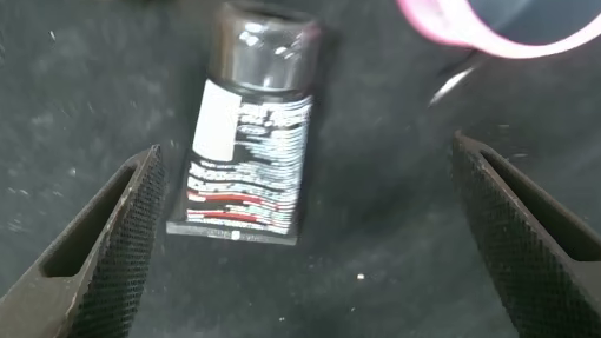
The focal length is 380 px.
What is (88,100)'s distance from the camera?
0.189 m

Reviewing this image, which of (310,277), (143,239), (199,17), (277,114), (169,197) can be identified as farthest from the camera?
(310,277)

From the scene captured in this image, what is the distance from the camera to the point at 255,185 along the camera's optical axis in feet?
0.633

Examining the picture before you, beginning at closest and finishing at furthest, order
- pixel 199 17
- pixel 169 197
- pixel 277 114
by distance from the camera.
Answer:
pixel 277 114, pixel 199 17, pixel 169 197

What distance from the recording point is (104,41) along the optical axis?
0.593 ft

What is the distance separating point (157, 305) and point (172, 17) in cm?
16.9

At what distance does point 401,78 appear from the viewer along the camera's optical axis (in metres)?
0.207

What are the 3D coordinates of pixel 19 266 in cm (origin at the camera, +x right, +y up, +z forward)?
(-16.6, -5.8, 21.3)

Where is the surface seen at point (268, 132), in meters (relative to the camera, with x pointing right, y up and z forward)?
(-0.015, 0.016, 0.168)

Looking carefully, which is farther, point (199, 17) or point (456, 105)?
point (456, 105)

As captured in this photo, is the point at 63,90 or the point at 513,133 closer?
the point at 63,90

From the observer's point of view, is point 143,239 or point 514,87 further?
point 514,87

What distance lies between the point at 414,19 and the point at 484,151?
10.9 centimetres

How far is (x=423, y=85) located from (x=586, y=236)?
141 millimetres

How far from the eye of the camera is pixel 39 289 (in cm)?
6.8

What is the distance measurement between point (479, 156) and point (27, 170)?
0.216m

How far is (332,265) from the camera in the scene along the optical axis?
239 millimetres

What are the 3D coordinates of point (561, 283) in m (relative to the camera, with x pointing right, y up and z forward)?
(0.050, -0.022, 0.077)

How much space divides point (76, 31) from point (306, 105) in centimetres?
11.9

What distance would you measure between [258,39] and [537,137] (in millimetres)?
179

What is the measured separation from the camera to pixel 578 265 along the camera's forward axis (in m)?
0.077

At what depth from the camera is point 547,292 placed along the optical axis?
0.081 metres

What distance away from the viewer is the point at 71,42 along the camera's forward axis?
17.9 centimetres
